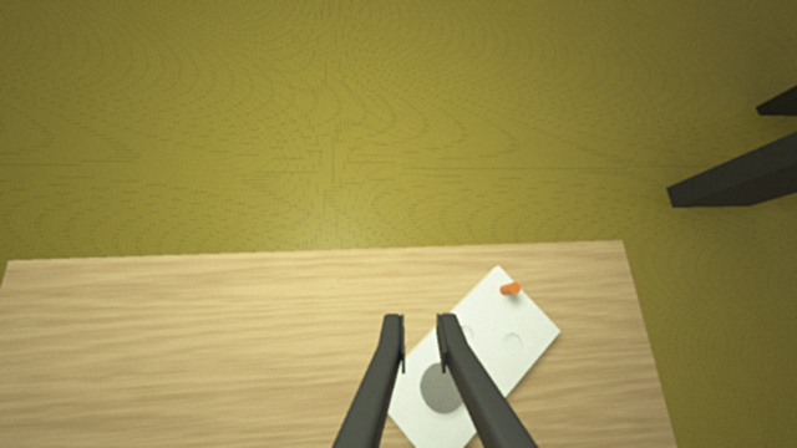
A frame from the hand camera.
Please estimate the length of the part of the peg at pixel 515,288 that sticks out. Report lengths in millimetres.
28
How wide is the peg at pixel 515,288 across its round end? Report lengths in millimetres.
14
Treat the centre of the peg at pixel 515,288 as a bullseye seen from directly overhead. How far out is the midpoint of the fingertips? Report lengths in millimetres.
157
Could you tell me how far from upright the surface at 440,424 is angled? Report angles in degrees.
90
